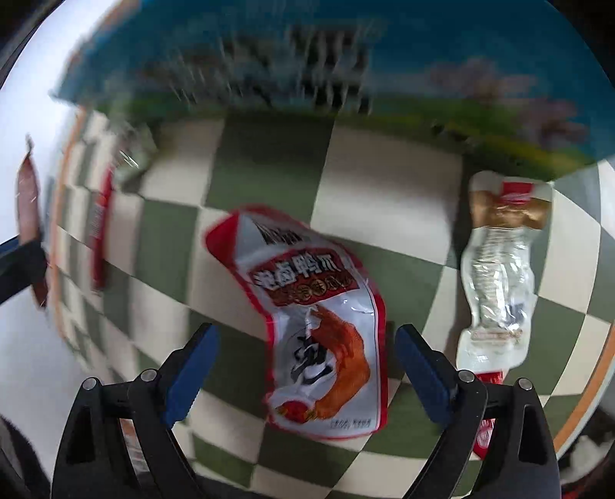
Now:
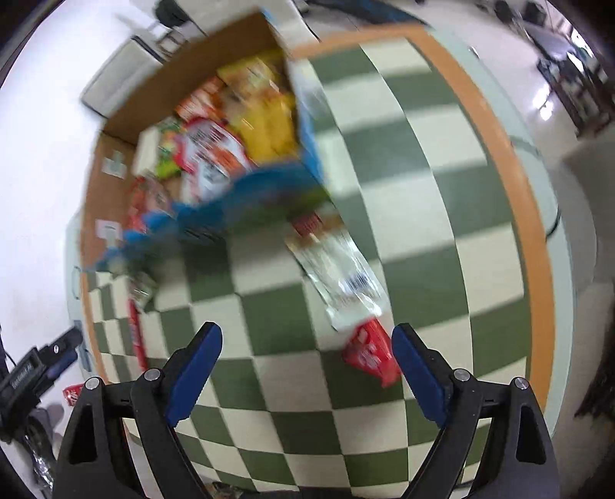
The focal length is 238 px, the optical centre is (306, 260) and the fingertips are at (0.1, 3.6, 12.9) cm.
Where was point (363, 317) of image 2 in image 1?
[496, 366]
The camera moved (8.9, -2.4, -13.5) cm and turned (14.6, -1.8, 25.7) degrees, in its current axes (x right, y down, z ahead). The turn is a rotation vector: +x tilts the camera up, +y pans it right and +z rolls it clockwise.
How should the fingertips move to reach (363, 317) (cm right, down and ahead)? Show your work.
Same point in image 1: (496, 366)
Lens distortion: too large to triangulate
Depth by eye ~ 22.2 cm
Right of the camera ~ 5.6 cm
Down from the camera ~ 5.5 cm
From the fingertips = (right, down, depth) - fingertips = (5.6, 5.5, 22.2) - (0.1, 3.6, 12.9) = (5.5, 1.9, 9.3) cm
Would the fingertips close on that exact spot? no
